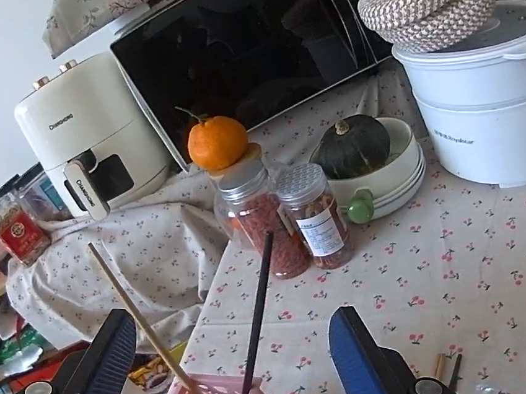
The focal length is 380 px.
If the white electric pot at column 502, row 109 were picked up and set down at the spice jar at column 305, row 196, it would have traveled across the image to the left.
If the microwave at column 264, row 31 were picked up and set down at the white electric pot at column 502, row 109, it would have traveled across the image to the right.
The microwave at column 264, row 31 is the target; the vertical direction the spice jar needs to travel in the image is up.
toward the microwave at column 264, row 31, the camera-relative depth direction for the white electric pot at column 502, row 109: farther
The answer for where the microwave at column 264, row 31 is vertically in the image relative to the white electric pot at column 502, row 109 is up.
